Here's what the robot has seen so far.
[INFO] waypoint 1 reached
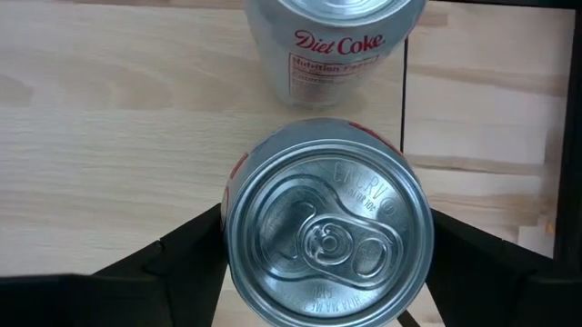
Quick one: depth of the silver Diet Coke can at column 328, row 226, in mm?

~80 millimeters

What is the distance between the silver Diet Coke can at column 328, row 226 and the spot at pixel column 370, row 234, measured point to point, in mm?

~12 millimeters

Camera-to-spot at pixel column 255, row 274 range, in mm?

~81 millimeters

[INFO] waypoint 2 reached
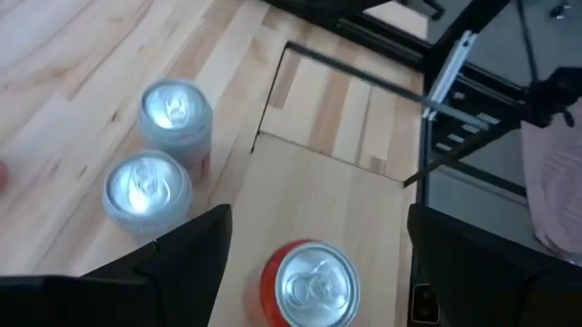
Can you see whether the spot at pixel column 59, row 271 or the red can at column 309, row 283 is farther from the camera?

the spot at pixel column 59, row 271

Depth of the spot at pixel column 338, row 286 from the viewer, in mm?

~196 millimeters

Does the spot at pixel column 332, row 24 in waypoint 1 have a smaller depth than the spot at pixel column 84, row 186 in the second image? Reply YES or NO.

YES

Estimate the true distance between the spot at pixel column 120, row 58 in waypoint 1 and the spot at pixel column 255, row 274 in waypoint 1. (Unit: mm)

~200 millimeters

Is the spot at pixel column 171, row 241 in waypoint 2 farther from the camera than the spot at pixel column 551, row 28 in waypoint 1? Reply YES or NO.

NO

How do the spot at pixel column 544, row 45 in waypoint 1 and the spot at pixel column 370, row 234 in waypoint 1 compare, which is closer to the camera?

the spot at pixel column 370, row 234 in waypoint 1

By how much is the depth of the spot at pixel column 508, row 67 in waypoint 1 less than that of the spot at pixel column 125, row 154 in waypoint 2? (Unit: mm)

121 millimeters

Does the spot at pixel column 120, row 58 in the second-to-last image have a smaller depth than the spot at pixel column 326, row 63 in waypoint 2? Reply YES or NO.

YES

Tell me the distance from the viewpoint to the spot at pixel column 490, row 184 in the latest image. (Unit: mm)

~1680 millimeters

